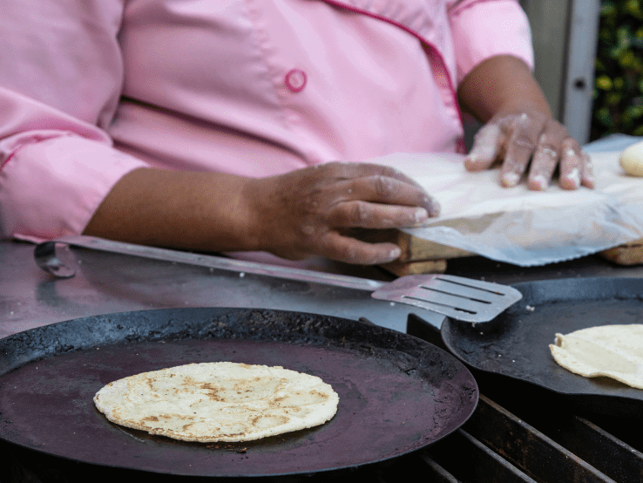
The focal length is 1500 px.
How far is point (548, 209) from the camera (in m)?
1.152
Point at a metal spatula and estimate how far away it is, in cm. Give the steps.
Pixel: (398, 289)
Endpoints: (34, 248), (519, 298)
Span in the image = sqrt((519 - 34)^2 + (298 - 248)^2) = 488 px
True span: about 32.3 cm
Depth = focal length * true span / span in the image = 1500 * 32.3 / 488 = 99.3 cm
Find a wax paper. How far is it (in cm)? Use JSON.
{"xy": [602, 205], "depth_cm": 117.3}
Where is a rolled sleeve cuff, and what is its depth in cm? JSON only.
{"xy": [49, 188], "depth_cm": 111.8}
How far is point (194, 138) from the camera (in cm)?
122.2
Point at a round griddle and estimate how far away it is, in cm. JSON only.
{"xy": [139, 342], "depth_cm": 92.5}
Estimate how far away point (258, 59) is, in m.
1.196
